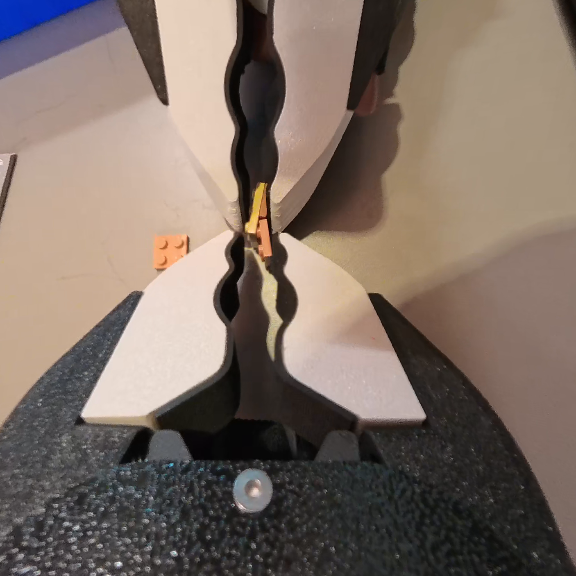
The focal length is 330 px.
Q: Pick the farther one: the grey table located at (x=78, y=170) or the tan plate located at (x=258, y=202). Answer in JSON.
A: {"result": "grey table"}
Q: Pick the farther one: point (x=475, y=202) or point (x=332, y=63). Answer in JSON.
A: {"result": "point (x=475, y=202)"}
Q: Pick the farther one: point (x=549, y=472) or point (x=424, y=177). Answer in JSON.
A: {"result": "point (x=424, y=177)"}
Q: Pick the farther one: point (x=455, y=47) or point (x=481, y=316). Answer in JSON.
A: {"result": "point (x=455, y=47)"}
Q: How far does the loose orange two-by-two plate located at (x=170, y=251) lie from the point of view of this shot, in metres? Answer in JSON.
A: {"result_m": 0.152}
